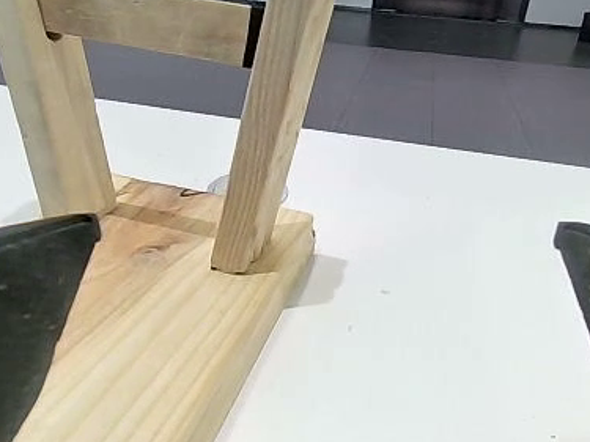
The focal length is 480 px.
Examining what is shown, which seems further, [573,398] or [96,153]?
[96,153]

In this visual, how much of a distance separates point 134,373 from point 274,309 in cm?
7.1

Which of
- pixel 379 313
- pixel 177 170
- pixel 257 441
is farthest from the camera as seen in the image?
pixel 177 170

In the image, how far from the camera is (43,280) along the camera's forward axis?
82 mm

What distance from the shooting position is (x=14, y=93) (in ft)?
0.795

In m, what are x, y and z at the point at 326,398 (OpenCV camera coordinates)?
(0.014, 0.075, 0.204)

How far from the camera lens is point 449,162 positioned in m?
0.409

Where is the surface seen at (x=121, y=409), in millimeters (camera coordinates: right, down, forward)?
(-61, 67, 179)

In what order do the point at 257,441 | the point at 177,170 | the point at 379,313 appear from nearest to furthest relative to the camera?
the point at 257,441 < the point at 379,313 < the point at 177,170

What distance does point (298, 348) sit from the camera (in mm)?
228

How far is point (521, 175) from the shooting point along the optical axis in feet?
1.285

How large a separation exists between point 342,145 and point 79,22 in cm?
25.5

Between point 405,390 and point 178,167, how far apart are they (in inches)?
10.03

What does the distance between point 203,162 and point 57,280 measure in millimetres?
316

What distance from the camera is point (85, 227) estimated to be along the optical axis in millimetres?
94

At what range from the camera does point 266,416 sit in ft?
0.648

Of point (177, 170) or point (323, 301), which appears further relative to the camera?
point (177, 170)

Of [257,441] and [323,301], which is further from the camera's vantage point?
[323,301]

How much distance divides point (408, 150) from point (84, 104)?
274mm

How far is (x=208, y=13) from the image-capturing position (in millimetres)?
205

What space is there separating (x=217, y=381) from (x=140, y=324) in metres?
0.047

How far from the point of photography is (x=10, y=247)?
0.074 meters

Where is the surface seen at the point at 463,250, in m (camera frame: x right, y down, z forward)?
(0.107, 0.019, 0.297)
